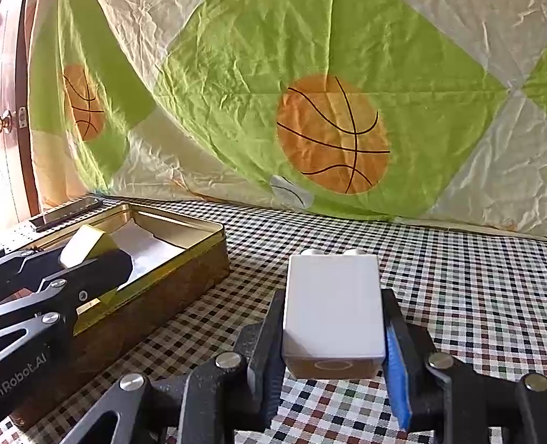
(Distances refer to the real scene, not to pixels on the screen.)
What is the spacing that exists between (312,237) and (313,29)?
274 mm

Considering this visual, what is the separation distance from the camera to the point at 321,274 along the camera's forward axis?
0.348 ft

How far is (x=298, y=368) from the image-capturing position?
97 mm

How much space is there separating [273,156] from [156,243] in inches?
7.82

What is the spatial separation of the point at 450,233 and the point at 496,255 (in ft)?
0.267

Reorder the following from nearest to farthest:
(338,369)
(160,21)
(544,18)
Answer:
(338,369) → (544,18) → (160,21)

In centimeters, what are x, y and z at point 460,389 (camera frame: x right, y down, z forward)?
(4.1, 4.0, 5.9)

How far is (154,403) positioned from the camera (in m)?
0.071

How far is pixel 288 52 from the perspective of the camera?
1.273 ft

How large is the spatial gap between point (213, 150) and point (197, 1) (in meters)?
0.243

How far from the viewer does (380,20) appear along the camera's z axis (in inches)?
13.11

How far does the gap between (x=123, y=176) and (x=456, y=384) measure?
24.85 inches

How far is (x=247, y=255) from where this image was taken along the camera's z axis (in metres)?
0.389

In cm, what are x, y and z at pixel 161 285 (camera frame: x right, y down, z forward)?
(-9.7, 5.4, 26.3)

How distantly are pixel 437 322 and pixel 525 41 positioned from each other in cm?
36.1

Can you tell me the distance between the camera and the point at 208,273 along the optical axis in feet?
1.041

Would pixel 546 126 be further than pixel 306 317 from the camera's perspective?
Yes

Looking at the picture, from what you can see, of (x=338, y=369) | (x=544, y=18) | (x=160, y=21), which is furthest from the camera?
(x=160, y=21)

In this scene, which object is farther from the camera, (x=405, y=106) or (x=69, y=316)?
(x=405, y=106)

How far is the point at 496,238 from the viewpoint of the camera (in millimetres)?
372

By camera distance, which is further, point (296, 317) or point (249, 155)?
point (249, 155)

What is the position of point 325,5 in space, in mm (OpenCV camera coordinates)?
(56, -280, 349)

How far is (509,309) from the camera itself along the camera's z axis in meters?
0.242
